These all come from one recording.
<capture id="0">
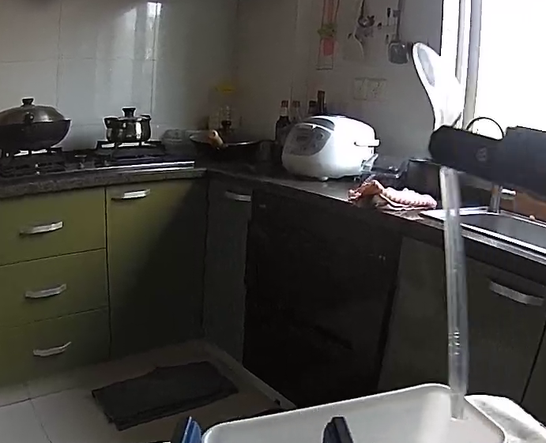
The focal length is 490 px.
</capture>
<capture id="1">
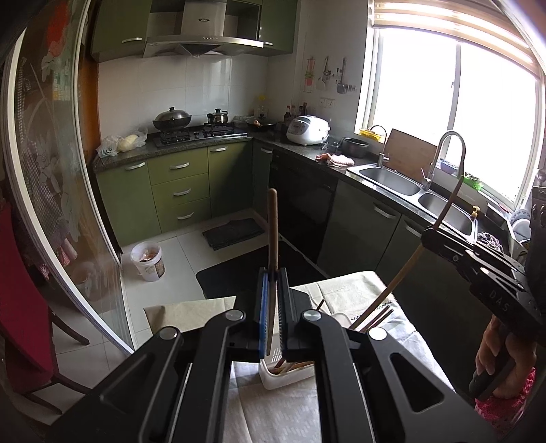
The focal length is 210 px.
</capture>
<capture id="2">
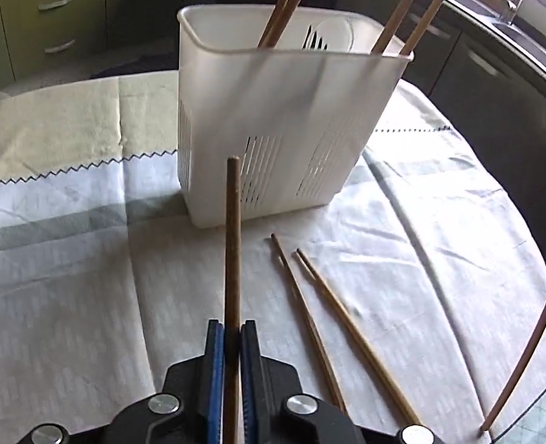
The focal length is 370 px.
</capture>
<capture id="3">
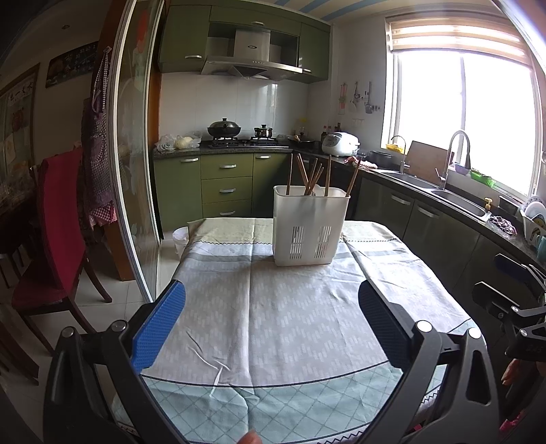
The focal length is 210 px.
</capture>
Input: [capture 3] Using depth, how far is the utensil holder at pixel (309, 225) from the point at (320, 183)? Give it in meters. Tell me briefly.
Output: Close to 1.27 meters.
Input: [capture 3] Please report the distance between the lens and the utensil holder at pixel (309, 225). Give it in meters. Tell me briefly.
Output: I'd estimate 0.39 meters.
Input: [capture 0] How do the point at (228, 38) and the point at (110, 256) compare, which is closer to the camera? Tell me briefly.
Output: That would be the point at (110, 256).
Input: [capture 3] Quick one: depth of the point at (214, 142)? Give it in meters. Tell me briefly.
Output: Approximately 1.84 meters.
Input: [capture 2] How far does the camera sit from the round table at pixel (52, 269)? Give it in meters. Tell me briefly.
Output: It's about 0.24 meters away.
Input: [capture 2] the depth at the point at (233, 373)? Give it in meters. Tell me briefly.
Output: Depth: 0.11 meters.
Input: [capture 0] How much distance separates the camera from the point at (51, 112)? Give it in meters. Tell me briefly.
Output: 1.57 meters, roughly.
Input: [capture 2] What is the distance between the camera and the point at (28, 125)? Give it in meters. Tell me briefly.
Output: 0.31 meters or so.
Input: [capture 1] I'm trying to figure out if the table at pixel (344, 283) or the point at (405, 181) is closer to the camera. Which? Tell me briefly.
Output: The table at pixel (344, 283) is the nearer one.
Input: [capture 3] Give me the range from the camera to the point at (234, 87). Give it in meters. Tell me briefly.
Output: Approximately 1.88 meters.
